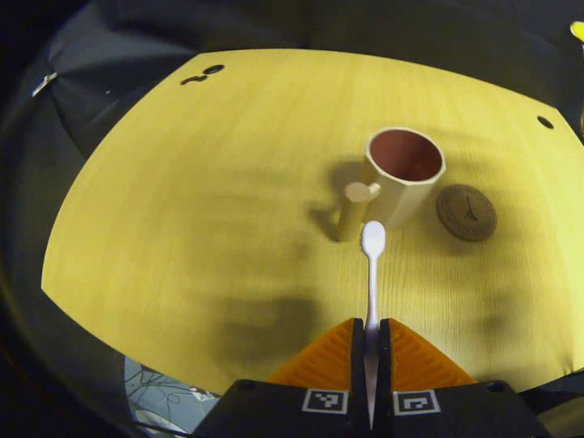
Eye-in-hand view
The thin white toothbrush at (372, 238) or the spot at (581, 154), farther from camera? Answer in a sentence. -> Checking the thin white toothbrush at (372, 238) against the spot at (581, 154), the farther from the camera turns out to be the spot at (581, 154).
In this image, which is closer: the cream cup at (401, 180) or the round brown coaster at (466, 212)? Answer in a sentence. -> In this photo, of the cream cup at (401, 180) and the round brown coaster at (466, 212), the one closer to the camera is the cream cup.
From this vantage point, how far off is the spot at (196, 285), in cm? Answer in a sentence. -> Relative to the camera, the spot at (196, 285) sits at a depth of 27.1cm.
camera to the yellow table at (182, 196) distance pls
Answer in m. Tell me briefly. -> The yellow table at (182, 196) sits 0.333m from the camera.
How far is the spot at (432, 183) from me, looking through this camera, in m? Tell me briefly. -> The spot at (432, 183) appears at a camera distance of 0.203m.
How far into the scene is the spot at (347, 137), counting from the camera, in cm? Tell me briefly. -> The spot at (347, 137) lies at roughly 36.5cm from the camera.
